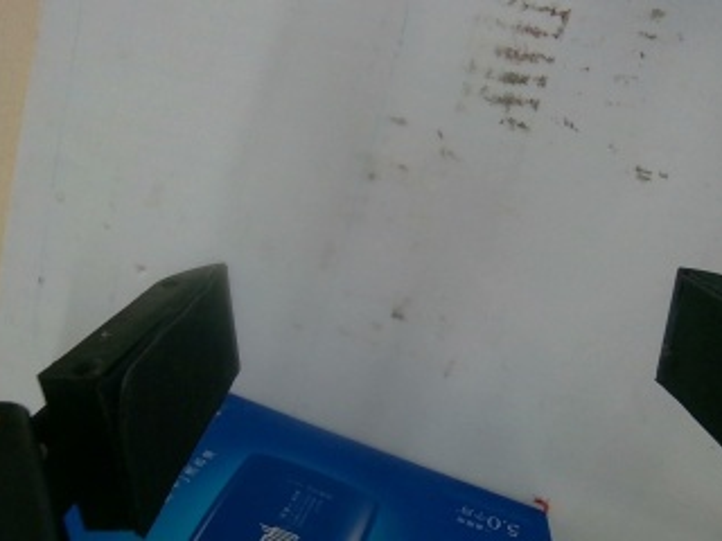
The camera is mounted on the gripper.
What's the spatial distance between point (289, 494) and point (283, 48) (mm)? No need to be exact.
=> 223
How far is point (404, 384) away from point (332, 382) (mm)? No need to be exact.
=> 42
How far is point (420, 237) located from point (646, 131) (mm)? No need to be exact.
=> 123
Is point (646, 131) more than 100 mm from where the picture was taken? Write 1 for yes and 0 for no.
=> 1
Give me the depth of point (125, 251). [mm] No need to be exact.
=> 300
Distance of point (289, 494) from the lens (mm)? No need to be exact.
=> 225
